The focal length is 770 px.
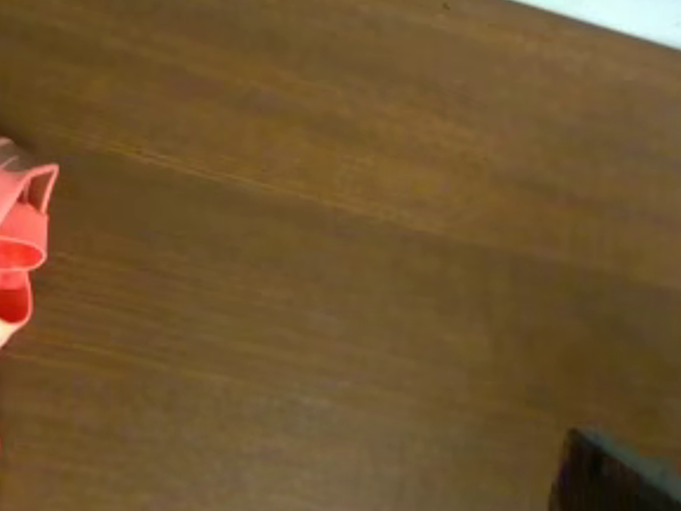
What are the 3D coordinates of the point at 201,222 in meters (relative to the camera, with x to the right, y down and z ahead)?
(-0.071, -0.017, 0.381)

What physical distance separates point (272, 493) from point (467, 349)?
0.129 metres

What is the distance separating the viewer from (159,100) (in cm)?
37.9

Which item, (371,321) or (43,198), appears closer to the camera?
(43,198)

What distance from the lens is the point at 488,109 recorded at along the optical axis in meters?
0.453

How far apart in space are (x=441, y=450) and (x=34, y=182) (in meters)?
0.247

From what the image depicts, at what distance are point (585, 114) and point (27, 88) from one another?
1.046 ft

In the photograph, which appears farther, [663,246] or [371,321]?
[663,246]

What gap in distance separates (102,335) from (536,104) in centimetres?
27.9

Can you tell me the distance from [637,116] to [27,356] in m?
0.376

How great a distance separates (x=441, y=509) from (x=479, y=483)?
0.025m

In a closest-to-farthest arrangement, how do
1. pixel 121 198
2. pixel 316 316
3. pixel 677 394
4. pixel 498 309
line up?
pixel 121 198, pixel 316 316, pixel 498 309, pixel 677 394

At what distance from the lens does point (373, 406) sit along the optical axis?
0.406m

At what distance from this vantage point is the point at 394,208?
0.423 metres

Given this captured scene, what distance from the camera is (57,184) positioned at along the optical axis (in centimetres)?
35.5

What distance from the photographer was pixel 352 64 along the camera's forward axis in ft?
1.390

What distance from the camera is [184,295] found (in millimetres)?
374

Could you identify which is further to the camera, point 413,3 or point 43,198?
point 413,3

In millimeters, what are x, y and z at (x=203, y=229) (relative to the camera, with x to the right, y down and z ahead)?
(-69, -13, 381)

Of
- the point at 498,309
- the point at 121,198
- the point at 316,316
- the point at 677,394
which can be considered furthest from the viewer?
the point at 677,394

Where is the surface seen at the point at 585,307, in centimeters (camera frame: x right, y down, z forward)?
(13.2, 2.8, 46.1)

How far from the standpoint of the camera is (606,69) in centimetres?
48.7

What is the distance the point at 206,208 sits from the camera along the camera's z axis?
15.07 inches
